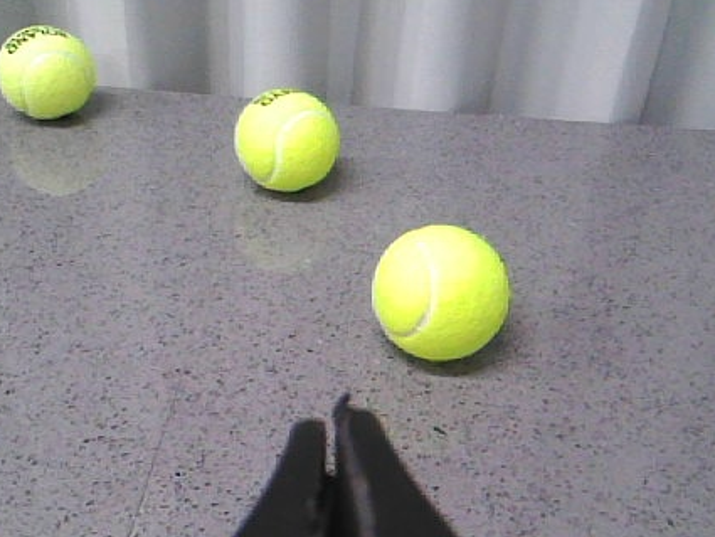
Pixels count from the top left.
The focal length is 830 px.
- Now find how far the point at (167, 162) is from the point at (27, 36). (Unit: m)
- About 0.136 m.
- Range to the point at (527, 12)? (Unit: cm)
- Somewhere near 66.4 cm.
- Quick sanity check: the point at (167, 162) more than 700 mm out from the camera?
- no
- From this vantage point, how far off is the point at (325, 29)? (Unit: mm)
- 658 mm from the camera.
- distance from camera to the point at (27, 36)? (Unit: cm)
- Roughly 57.7 cm from the viewpoint.
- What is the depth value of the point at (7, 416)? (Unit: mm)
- 363 mm or so.
